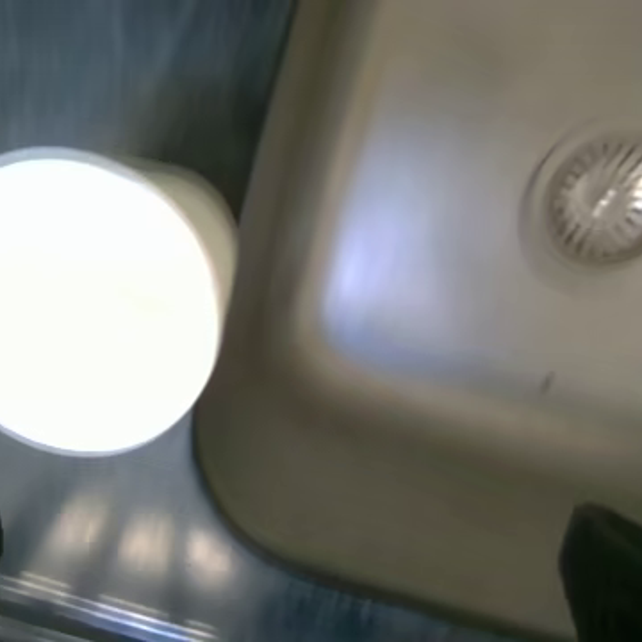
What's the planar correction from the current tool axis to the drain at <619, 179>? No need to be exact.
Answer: right: 116 millimeters and up: 22 millimeters
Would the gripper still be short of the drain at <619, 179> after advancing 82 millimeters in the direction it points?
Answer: yes
